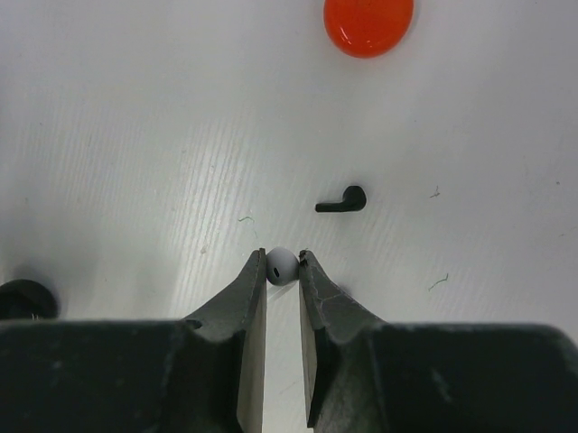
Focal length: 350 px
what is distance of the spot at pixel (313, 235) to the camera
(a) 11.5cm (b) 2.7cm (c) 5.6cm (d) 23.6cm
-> d
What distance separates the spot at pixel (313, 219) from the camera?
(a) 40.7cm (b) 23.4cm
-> b
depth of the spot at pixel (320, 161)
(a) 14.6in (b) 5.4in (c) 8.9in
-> c
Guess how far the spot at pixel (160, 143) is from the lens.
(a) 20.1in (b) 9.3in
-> b
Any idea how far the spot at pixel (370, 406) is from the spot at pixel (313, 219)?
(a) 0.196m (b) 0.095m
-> a
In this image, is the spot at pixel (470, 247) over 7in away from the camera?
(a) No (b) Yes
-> b
